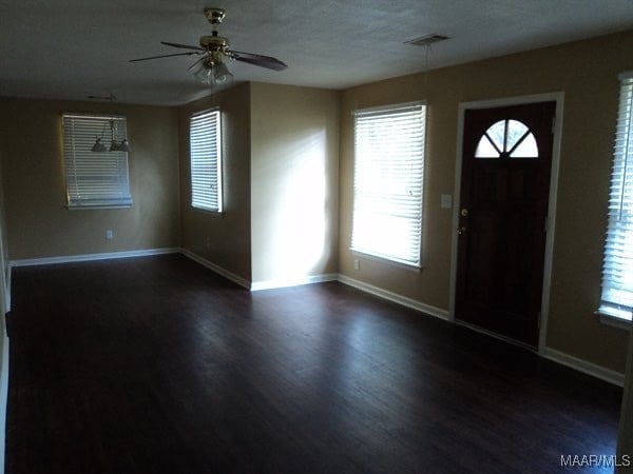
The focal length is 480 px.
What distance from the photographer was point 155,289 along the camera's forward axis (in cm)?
591

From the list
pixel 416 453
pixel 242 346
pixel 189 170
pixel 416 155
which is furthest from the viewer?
pixel 189 170

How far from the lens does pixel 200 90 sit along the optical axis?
6125 mm

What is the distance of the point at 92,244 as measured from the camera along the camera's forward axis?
757 centimetres

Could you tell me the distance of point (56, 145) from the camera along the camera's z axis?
7129 millimetres

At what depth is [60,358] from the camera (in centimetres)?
378

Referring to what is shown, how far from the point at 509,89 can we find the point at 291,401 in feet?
10.0

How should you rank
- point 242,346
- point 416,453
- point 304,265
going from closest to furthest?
point 416,453 < point 242,346 < point 304,265

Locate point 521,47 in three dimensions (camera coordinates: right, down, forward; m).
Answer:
(1.62, -1.50, 3.81)

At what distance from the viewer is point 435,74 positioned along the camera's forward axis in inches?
186

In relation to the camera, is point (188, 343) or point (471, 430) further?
point (188, 343)

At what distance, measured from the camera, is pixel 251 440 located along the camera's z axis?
8.77ft

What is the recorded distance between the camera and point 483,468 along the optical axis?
2.44m

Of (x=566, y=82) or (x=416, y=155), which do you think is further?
(x=416, y=155)

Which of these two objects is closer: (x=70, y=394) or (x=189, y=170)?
(x=70, y=394)

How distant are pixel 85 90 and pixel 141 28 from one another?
333cm

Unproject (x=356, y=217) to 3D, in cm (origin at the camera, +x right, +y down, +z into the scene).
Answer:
(49, -24, 594)

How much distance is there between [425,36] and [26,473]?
142 inches

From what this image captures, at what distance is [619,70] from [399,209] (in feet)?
8.03

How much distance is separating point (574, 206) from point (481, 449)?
2.00 meters

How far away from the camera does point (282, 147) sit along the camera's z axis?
18.9 feet

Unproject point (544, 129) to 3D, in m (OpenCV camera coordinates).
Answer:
(1.79, -0.85, 3.79)

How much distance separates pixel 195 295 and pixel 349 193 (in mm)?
2240
